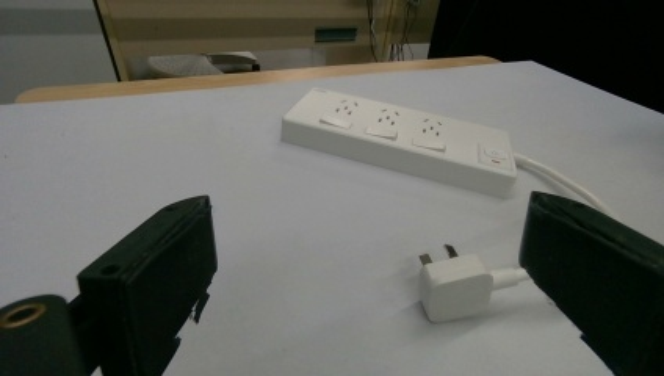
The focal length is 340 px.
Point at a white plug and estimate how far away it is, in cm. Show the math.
Position in the image: (453, 285)
Edge pixels: (464, 255), (481, 311)
Size in pixels = √((481 − 464)² + (311 − 255)²) = 59 px
True size ≈ 3.4 cm
Depth = focal length × true size ÷ size in pixels = 340 × 3.4 ÷ 59 = 19.6 cm
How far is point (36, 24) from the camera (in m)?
1.074
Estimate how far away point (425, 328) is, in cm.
19.3
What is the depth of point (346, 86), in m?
0.457
